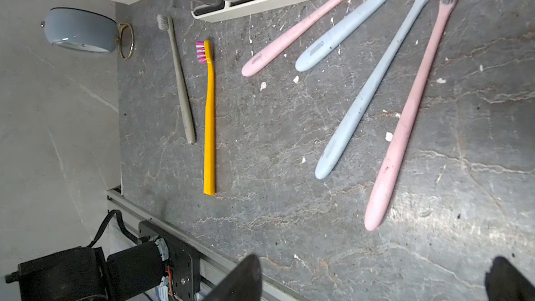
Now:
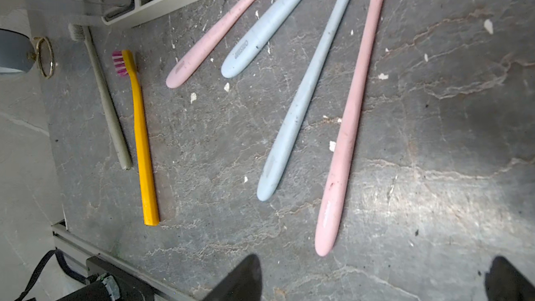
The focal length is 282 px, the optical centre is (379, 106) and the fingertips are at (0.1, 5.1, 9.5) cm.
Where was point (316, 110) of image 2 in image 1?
[377, 104]
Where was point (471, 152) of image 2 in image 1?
[515, 150]
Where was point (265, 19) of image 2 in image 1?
[341, 26]
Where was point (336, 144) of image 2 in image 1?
[393, 135]
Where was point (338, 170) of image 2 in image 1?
[394, 156]
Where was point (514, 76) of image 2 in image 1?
out of view
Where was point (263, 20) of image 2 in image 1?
[339, 26]
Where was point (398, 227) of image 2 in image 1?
[442, 210]
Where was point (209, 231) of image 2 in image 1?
[262, 204]
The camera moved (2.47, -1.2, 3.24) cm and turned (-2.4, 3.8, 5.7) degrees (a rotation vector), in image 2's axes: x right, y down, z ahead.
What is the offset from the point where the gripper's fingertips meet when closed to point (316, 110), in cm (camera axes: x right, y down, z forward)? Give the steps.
In image 1: (377, 104)
Lens distortion: small
Corrected for the turn = (377, 104) rotated by (2.4, -3.8, -5.7) degrees = (357, 93)
Parallax in x = 357 − 316 = 41 px
Pixels from centre = 357 − 379 = -22 px
Depth = (focal length × move right − pixels from centre × move ahead) ÷ parallax = (282 × 2.47 − (-22) × 3.24) ÷ 41 = (696.54 − (-71.28)) ÷ 41 = 767.82 ÷ 41 = 18.7 cm
Right of the camera = (x − centre x) × depth ÷ focal length = (316 − 379) × 18.7 ÷ 282 = -4.2 cm
Down from the camera = (y − centre y) × depth ÷ focal length = (110 − 106) × 18.7 ÷ 282 = 0.3 cm
Offset = (right, down, depth) − fingertips = (-4.2, 0.3, 18.7) − (0.1, 5.1, 9.5) = (-4.3, -4.8, 9.2) cm
Between the fingers? no
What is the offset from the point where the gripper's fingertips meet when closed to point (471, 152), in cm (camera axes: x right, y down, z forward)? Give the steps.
In image 1: (515, 150)
Lens distortion: small
Corrected for the turn = (515, 150) rotated by (2.4, -3.8, -5.7) degrees = (495, 125)
Parallax in y = 125 − 152 = -27 px
Pixels from centre = 125 − 106 = 19 px
Depth = (focal length × move down − pixels from centre × move ahead) ÷ parallax = (282 × (-1.2) − 19 × 3.24) ÷ (-27) = (-338.4 − 61.56) ÷ (-27) = -399.96 ÷ (-27) = 14.8 cm
Right of the camera ≈ 4.9 cm
Down from the camera ≈ 2.2 cm
Offset = (right, down, depth) − fingertips = (4.9, 2.2, 14.8) − (0.1, 5.1, 9.5) = (4.8, -2.9, 5.3) cm
Between the fingers? no
